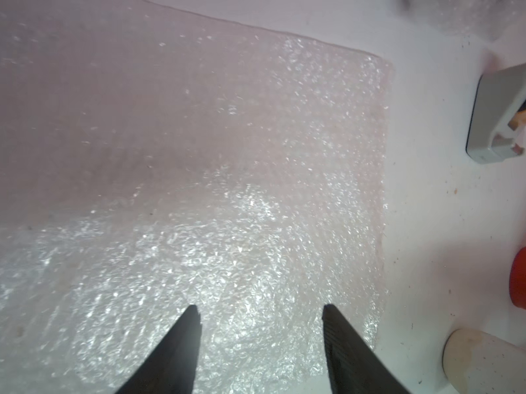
Where would you grab the dispenser at x=497, y=112, its left or right side, to pull it out toward the nearest side edge of the image?
right
Pulling the dispenser at x=497, y=112 to centre it in the picture: is the trailing edge its left or right side?
right
